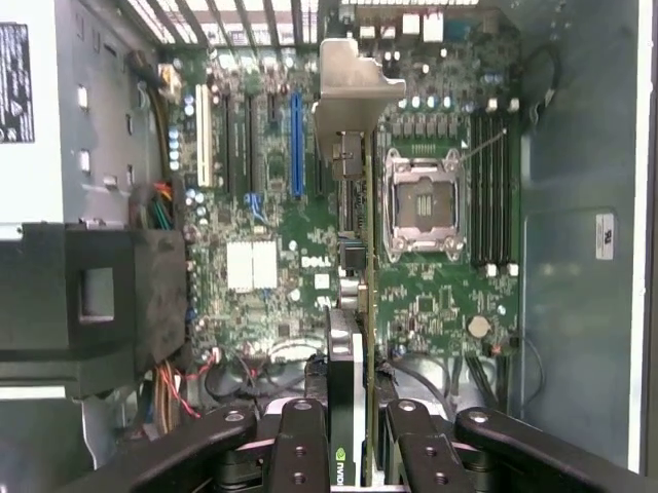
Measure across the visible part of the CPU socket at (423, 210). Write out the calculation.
Physical span ≈ 8.4 cm
Edges: (423, 158), (423, 251)
Span in pixels = 251 - 158 = 93 px
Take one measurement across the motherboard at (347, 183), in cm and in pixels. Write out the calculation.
Physical span ≈ 30.4 cm
Edges: (185, 187), (517, 180)
Span in pixels = √((517 - 185)² + (187 - 180)²) = 332 px
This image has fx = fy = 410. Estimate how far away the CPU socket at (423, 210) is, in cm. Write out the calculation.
Depth = focal length × physical span / span in pixels = 410 × 8.4 / 93 = 37.0 cm
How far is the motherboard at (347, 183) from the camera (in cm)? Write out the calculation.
Depth = focal length × physical span / span in pixels = 410 × 30.4 / 332 = 37.5 cm
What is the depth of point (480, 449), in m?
0.096
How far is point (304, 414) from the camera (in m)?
0.102
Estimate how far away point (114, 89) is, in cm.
28.1
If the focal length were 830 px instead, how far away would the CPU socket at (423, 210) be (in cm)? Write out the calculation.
Depth = focal length × physical span / span in pixels = 830 × 8.4 / 93 = 75.0 cm
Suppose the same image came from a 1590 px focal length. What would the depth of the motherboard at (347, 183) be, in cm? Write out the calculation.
Depth = focal length × physical span / span in pixels = 1590 × 30.4 / 332 = 145.6 cm
